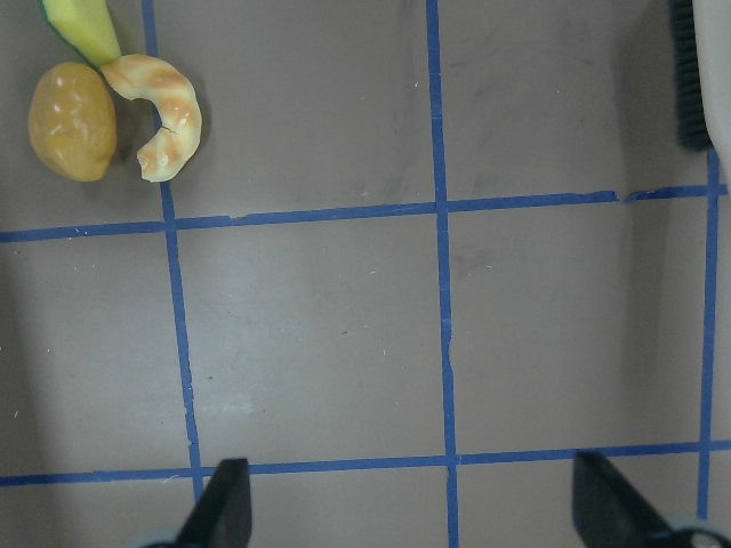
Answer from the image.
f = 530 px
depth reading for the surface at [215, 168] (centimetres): 47
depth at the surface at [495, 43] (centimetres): 45
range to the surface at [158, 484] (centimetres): 51
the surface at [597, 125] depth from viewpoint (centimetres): 46
